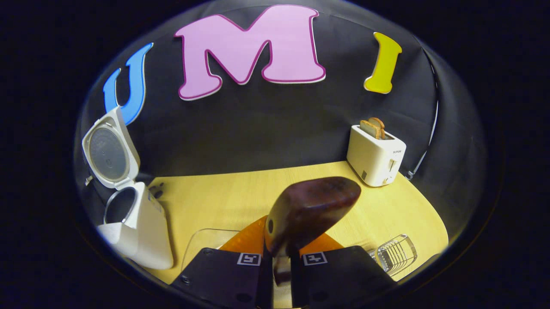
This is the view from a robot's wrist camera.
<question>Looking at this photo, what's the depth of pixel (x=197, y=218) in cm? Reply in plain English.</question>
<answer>32 cm or so.</answer>
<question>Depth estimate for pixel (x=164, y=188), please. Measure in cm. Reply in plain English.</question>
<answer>I'd estimate 45 cm.</answer>
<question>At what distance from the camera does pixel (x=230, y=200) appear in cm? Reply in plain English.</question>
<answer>Roughly 39 cm from the viewpoint.</answer>
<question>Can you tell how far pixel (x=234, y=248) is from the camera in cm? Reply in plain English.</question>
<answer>7 cm, roughly.</answer>
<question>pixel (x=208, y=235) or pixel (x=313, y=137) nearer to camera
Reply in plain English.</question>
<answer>The nearer one is pixel (x=208, y=235).</answer>
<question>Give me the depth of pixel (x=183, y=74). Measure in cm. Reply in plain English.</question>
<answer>Close to 21 cm.</answer>
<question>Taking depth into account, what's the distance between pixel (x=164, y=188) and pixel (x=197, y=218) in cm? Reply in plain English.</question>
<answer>Around 29 cm.</answer>
